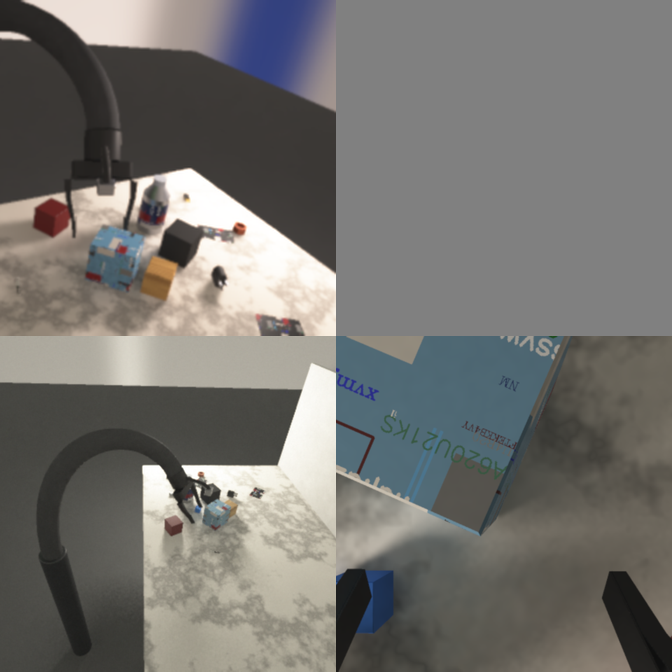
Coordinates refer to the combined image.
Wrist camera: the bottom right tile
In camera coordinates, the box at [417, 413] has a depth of 7.0cm.
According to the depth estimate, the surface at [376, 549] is 15.1cm from the camera.
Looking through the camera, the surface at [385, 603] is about 14.2cm away.
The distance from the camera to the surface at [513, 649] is 15.0cm.
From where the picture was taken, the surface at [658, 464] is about 14.8cm away.
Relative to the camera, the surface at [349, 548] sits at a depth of 15.1cm.
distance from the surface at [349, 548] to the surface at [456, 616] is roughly 6.4cm
